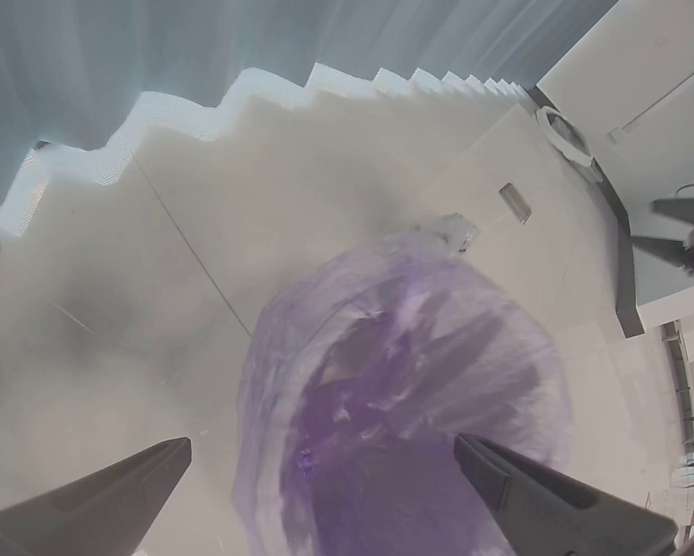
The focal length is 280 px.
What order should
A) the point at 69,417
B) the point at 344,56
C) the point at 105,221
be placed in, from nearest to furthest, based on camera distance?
the point at 69,417 < the point at 105,221 < the point at 344,56

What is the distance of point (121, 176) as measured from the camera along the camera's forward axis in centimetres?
39.0

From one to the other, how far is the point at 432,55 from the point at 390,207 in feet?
1.774

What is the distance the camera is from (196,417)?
0.313 metres

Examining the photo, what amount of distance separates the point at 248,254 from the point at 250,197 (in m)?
0.108

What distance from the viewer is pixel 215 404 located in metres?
0.326

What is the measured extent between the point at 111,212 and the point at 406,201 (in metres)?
0.546

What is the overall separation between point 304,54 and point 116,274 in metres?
0.561

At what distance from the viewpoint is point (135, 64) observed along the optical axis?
0.273 metres

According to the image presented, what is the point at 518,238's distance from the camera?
2.288ft

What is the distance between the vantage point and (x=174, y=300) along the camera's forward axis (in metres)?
0.358

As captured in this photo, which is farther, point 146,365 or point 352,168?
point 352,168

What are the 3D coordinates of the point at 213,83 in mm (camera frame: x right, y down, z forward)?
(-230, -356, 423)

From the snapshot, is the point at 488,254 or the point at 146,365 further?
the point at 488,254

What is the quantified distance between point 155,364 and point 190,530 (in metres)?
0.233

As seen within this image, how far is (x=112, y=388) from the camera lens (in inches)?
11.16

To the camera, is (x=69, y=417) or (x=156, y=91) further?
(x=156, y=91)

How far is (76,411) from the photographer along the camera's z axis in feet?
0.822

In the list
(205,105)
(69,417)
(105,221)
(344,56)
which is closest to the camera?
(69,417)

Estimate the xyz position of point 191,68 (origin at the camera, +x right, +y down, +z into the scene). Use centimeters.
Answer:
(-25.7, -37.3, 38.8)

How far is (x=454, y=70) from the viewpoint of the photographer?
0.836 m

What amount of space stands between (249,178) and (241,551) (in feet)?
1.922

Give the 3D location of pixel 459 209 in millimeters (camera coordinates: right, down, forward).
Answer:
(261, -161, 641)
